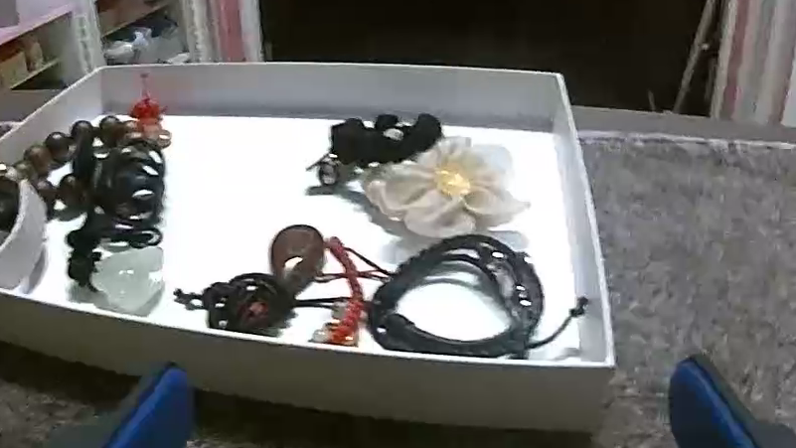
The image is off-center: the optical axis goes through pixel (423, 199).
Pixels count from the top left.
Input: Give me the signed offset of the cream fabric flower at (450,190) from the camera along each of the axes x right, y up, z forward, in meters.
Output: (0.011, -0.002, 0.275)
